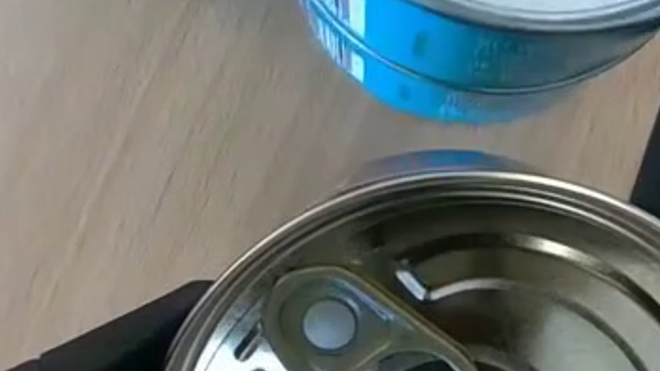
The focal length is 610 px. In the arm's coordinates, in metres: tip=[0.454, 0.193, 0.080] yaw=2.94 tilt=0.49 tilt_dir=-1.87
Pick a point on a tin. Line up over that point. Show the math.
Tin: pixel (471, 362)
Spot straight below the gripper: (455, 306)
Offset right in the picture ≈ -0.002 m
Offset up in the picture ≈ -0.005 m
Picture right, in the arm's axes = (cos(yaw), sin(yaw)) = (cos(2.94), sin(2.94)) = (-0.980, 0.200)
Picture up, in the arm's axes = (-sin(yaw), cos(yaw)) = (-0.200, -0.980)
Move = offset right × picture right + offset up × picture up = -0.002 × (-0.980, 0.200) + (-0.005) × (-0.200, -0.980) = (0.003, 0.004) m
Target = tip + move = (0.454, 0.193) + (0.003, 0.004) = (0.457, 0.197) m
Distance to move = √(0.003² + 0.004²) = 0.005 m
Lined up before moving (within 0.02 m)? 0.005 < 0.02, so yes
